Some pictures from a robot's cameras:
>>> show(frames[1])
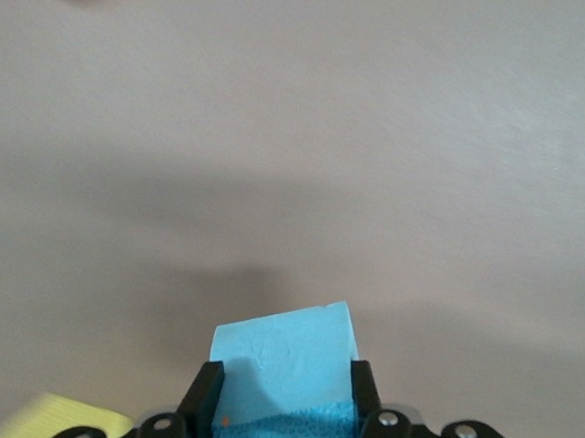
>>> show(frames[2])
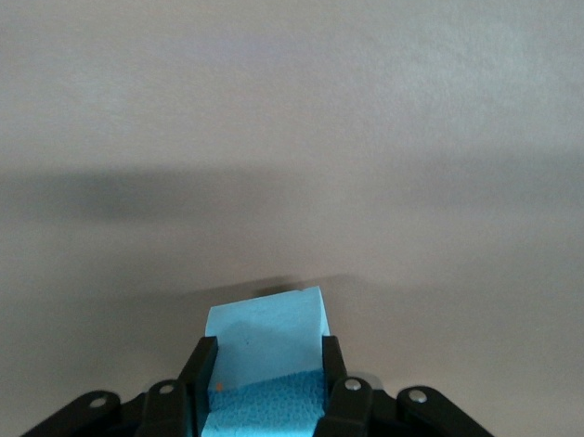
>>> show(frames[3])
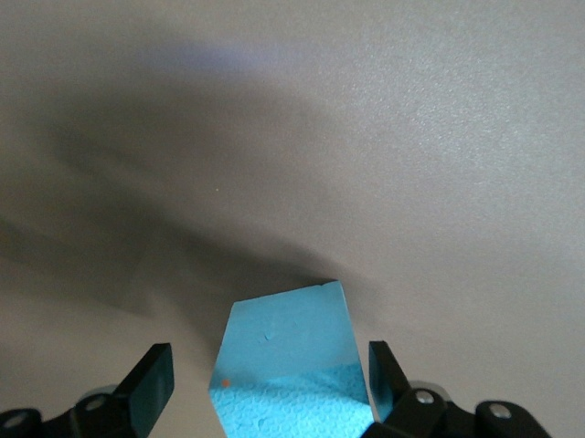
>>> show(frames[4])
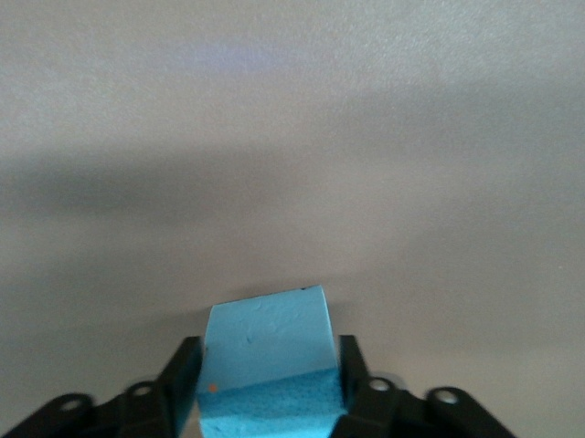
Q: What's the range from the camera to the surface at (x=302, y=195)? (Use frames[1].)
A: I'd say 270 mm.
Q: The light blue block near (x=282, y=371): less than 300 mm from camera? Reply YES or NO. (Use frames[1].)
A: YES
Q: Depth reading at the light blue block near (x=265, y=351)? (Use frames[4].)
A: The depth is 146 mm.
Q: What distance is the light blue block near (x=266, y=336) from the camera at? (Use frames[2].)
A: The camera is 152 mm from the light blue block near (x=266, y=336).
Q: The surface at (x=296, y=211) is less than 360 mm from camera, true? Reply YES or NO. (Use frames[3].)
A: YES
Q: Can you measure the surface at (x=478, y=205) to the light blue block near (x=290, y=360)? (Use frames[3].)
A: About 110 mm, straight-line.
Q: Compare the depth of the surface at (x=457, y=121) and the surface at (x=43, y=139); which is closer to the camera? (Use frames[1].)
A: The surface at (x=457, y=121) sits closer.
